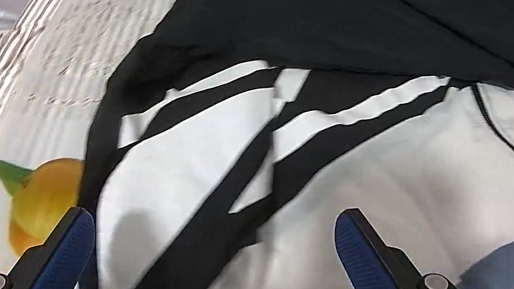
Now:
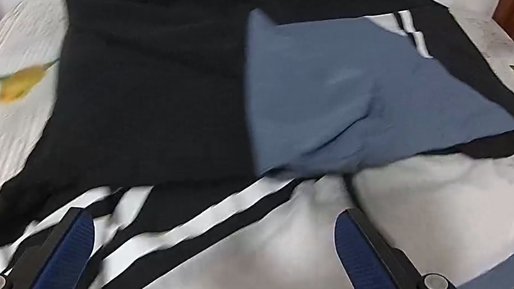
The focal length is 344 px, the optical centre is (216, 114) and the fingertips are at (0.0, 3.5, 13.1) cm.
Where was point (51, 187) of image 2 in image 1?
[193, 53]
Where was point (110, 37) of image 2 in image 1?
out of view
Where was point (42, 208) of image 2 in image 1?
[181, 76]
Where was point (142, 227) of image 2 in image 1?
[309, 105]
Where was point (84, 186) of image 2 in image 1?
[233, 58]
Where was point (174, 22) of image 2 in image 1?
out of view
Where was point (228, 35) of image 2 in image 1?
out of view
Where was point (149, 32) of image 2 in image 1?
out of view
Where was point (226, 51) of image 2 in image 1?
out of view
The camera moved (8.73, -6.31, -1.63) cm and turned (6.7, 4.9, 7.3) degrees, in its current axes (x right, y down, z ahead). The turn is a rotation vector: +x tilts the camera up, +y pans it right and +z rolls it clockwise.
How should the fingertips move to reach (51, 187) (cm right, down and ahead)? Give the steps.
Match in image 1: (193, 53)
Lens distortion: too large to triangulate
Depth by eye ≈ 22.3 cm
Right of the camera ≈ -11.9 cm
Down from the camera ≈ 5.2 cm
Offset = (right, down, depth) - fingertips = (-11.9, 5.2, 22.3) - (0.0, 3.5, 13.1) = (-11.9, 1.7, 9.2) cm
Between the fingers? no
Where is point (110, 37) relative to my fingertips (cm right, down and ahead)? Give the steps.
Match in image 1: out of view, so can't triangulate
Depth by eye ≈ 34.2 cm
Right of the camera ≈ -11.2 cm
Down from the camera ≈ -8.1 cm
Offset = (right, down, depth) - fingertips = (-11.2, -8.1, 34.2) - (0.0, 3.5, 13.1) = (-11.2, -11.6, 21.1) cm
Between the fingers? no
